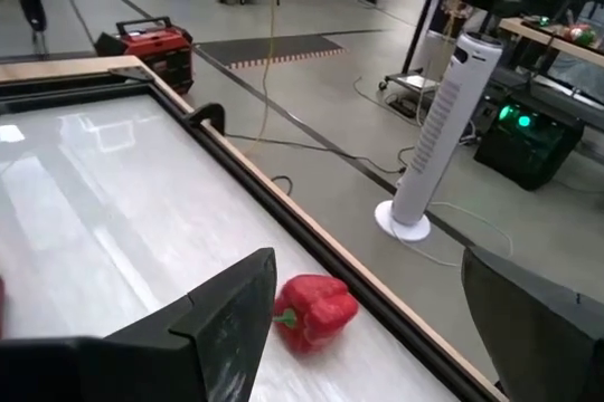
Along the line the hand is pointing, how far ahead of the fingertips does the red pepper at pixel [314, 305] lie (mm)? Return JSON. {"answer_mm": 195}
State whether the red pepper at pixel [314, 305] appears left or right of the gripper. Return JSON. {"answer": "left"}
